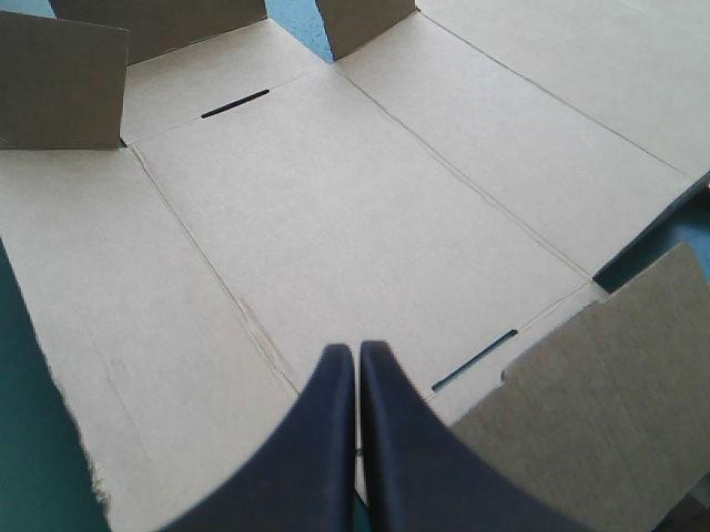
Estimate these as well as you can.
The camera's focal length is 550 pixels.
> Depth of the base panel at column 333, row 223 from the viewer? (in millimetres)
358 millimetres
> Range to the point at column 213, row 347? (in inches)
12.0 inches
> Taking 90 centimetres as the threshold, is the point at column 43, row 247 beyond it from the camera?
nope
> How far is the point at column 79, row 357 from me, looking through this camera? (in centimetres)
30.5 centimetres
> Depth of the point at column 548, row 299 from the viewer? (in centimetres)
31.5 centimetres
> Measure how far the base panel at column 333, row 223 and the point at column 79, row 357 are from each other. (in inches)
6.5 inches
